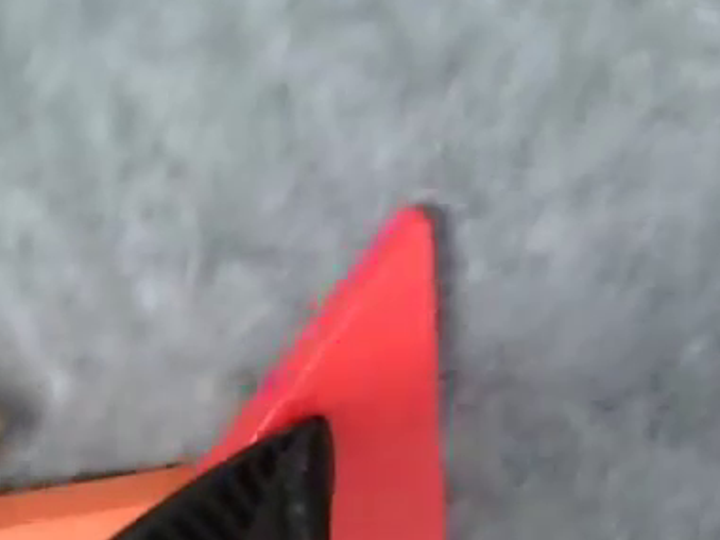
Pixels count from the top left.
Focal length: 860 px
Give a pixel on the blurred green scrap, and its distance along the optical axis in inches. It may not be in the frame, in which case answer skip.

skip

Find a red triangle. Give the pixel, then the depth in inches. It may not be in the frame, in which case answer skip.

x=377, y=425, 5 inches

